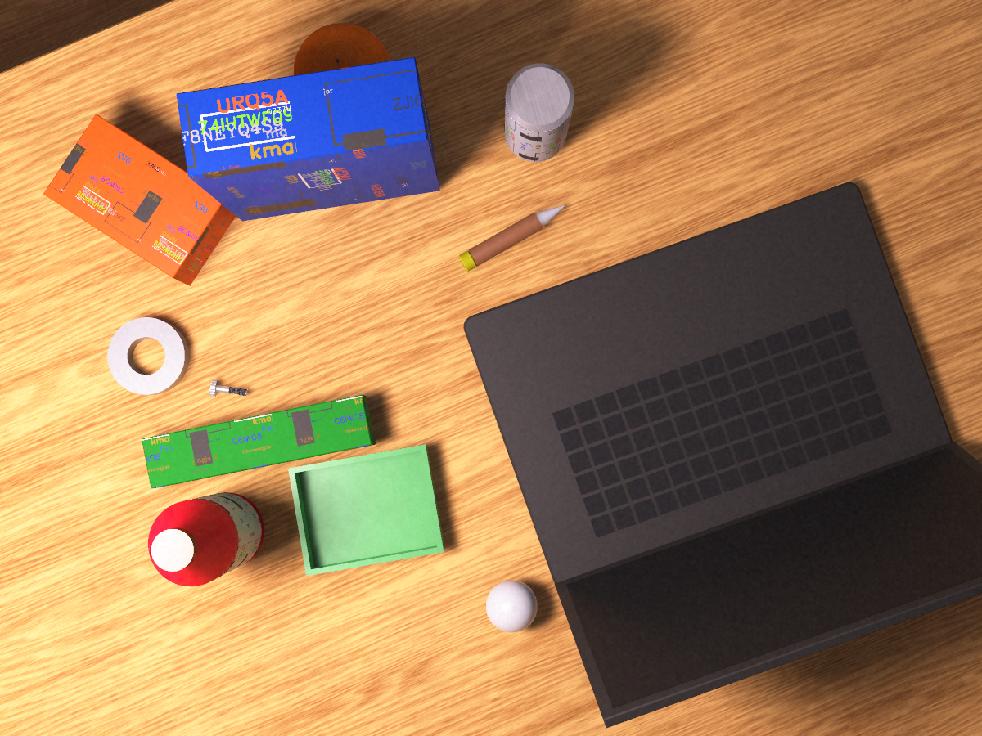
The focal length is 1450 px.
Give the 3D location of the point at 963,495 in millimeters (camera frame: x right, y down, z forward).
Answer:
(367, 99, 1127)

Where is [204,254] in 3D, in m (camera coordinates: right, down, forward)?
(-0.241, -0.095, 1.219)

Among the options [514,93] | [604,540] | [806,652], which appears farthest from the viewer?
[604,540]

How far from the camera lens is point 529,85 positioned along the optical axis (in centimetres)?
110.7

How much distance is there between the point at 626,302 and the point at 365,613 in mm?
343

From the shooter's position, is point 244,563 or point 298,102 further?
point 244,563

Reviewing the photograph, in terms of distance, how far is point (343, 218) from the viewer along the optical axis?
1238mm

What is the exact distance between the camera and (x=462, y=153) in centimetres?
124.0

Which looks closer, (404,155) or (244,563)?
(404,155)

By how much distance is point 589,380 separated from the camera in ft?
4.00

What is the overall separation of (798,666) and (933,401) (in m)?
0.25

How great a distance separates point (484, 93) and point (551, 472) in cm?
32.9

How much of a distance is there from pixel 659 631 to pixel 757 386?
245 mm

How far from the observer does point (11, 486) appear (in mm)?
1229

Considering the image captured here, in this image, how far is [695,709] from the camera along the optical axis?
1.22 m

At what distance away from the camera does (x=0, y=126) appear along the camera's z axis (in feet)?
4.08

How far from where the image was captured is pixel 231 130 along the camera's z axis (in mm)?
1022

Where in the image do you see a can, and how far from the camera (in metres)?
[538,111], 1.106 metres
